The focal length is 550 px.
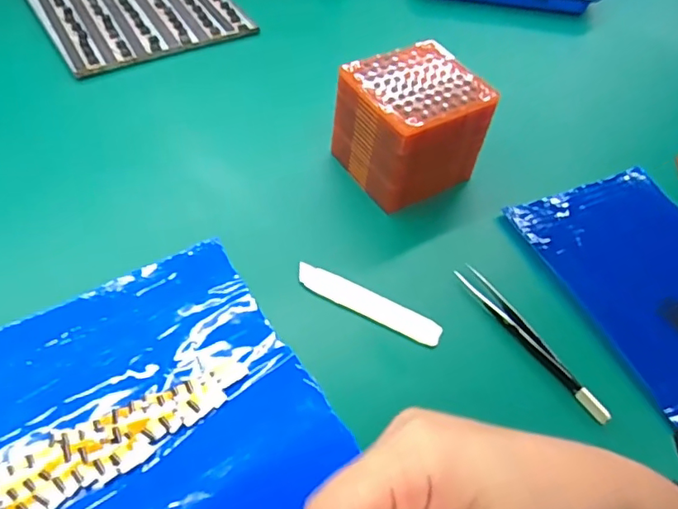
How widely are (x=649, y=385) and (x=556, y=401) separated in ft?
0.190

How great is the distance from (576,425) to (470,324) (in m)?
0.086

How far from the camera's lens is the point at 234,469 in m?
0.296

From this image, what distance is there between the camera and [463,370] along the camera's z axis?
1.110 feet

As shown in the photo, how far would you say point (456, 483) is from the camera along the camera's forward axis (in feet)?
0.562

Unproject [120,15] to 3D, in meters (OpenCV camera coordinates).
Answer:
(-0.218, -0.238, 0.553)

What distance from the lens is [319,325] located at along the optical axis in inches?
13.66

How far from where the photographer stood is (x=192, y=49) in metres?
0.528

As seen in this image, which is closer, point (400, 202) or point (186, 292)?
point (186, 292)

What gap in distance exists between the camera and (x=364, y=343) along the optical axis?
0.341 m

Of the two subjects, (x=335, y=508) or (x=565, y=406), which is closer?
(x=335, y=508)

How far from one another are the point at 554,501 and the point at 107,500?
0.725 feet

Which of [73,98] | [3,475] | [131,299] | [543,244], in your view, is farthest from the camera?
[73,98]

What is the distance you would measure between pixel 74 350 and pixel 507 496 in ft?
0.884

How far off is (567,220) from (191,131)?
32.1cm

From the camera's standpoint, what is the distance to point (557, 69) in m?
0.630

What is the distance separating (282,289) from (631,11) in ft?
1.864

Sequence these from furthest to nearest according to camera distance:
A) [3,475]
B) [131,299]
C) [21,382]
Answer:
[131,299] → [21,382] → [3,475]

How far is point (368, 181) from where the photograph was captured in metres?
0.417

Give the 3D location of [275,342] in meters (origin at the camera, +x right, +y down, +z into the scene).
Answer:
(-0.039, 0.055, 0.341)

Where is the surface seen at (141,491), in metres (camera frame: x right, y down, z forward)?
(-0.102, 0.122, 0.286)

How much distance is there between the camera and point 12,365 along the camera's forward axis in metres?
0.326

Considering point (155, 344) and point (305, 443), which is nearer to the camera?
point (305, 443)
